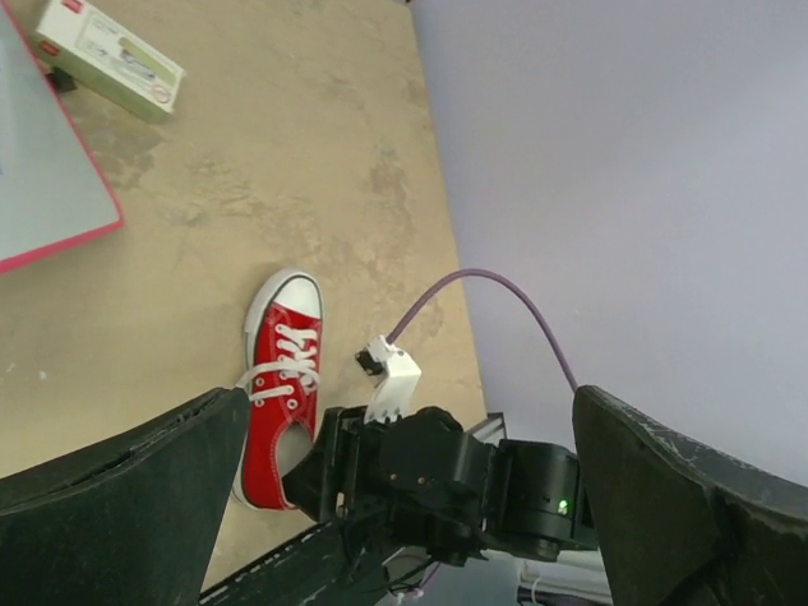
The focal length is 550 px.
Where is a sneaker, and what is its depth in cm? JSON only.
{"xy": [282, 376], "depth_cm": 55.6}
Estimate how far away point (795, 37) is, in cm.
65.1
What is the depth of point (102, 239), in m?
0.481
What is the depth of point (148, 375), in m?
0.497
